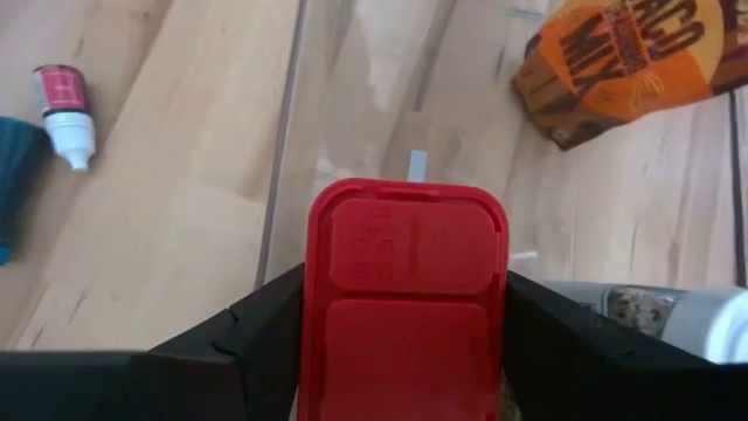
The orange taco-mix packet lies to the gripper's right.
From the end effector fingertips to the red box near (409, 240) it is 0.024 m.
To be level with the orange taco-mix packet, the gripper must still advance 0.079 m.
